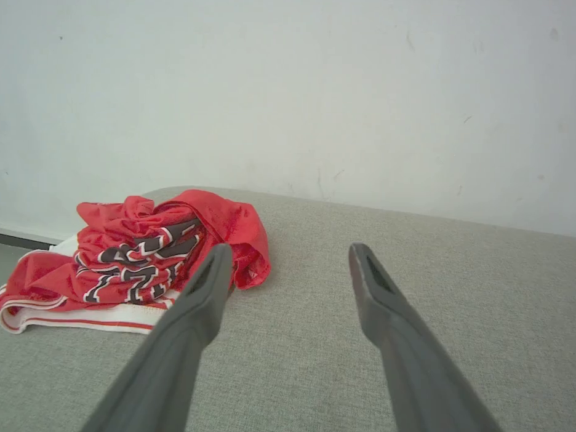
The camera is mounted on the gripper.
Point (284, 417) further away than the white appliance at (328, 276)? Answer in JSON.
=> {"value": null}
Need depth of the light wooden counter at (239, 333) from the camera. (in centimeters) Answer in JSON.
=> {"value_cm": null}
Locate the garment and estimate the distance from the camera (centimeters). Answer in JSON.
=> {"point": [136, 256], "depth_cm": 26.0}
